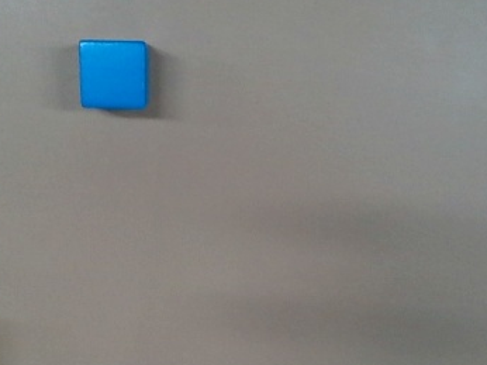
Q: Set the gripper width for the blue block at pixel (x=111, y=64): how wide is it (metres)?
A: ~0.054 m
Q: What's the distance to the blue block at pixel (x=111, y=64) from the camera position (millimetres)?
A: ~430 mm
